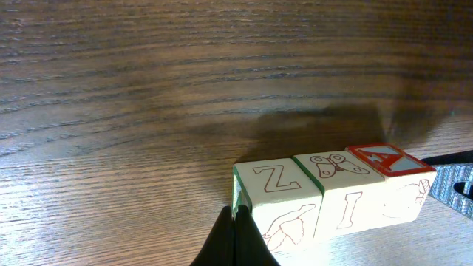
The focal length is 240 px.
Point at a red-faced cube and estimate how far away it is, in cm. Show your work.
Position in the image: (408, 174)
Endpoints: (383, 143), (415, 217)
Size in pixels = √((415 - 383)² + (217 - 143)²) = 81 px
Real size ≈ 3.9 cm
Depth = focal length × real size / size in pixels = 240 × 3.9 / 81 = 11.6 cm
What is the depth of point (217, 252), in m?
0.062
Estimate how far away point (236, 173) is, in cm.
11.2
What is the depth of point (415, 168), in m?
0.112
